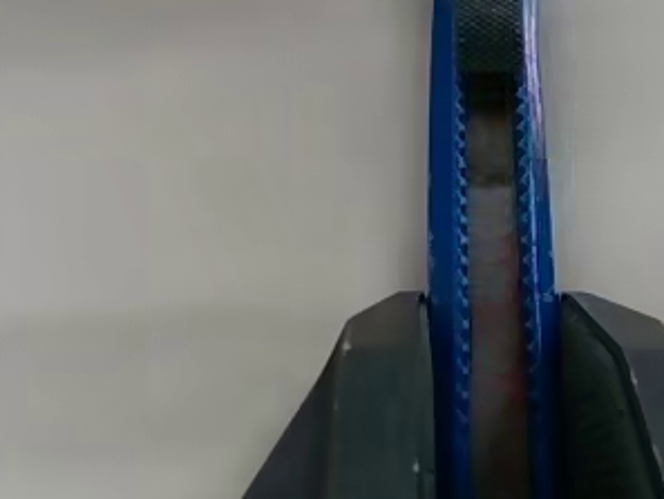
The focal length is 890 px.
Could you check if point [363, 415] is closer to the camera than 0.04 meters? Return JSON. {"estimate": false}
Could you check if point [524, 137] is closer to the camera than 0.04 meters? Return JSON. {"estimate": false}
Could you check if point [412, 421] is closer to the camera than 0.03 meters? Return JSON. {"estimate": false}
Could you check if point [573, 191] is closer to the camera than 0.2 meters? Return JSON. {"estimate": true}
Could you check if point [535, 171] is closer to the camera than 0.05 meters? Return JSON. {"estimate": false}
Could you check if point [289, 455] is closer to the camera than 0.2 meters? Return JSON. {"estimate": true}
